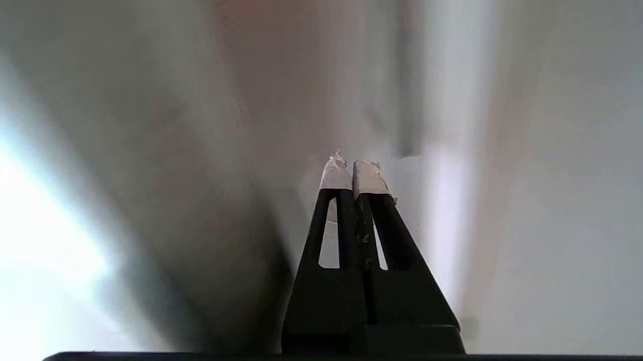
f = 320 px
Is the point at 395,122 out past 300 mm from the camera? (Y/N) Y
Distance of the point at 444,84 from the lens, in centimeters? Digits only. 55.0
